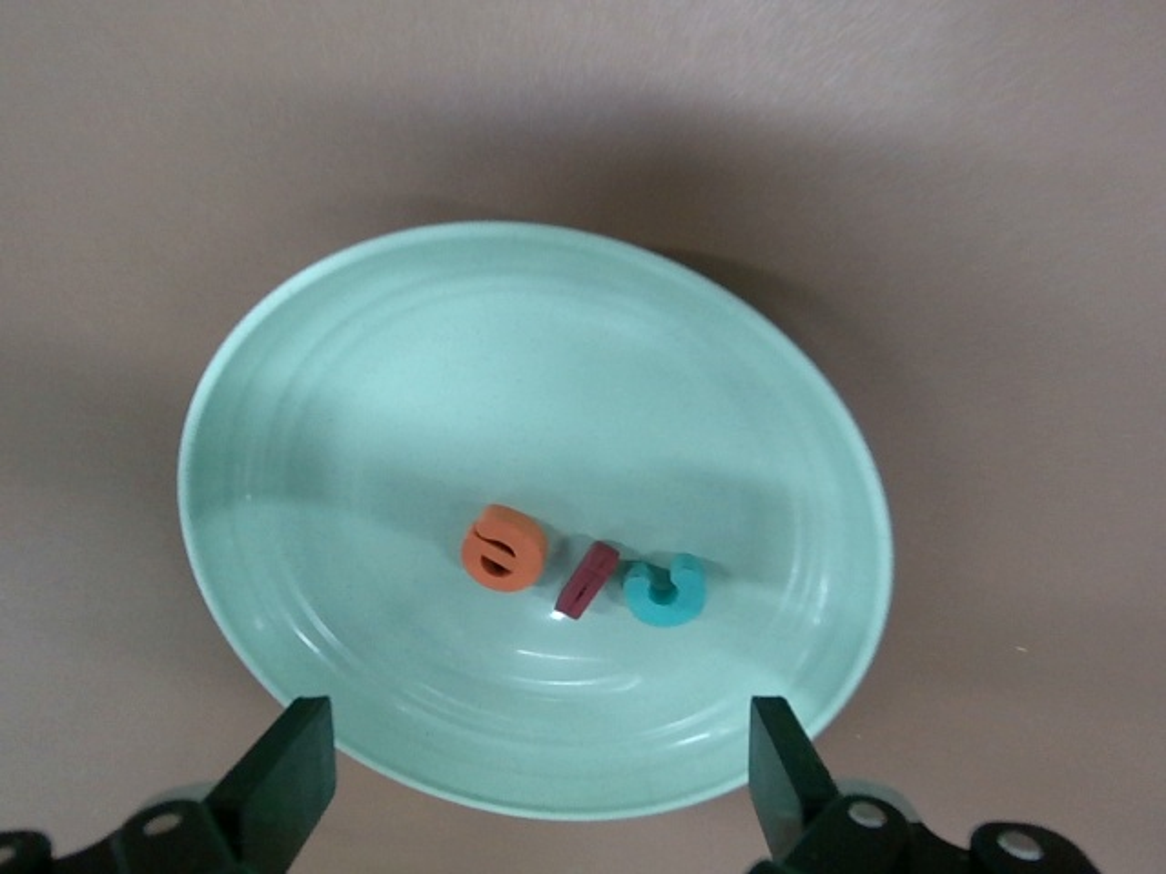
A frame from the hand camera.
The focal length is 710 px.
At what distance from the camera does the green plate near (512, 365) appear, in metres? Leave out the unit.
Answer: 0.187
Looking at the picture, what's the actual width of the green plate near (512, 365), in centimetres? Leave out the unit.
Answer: 19.1
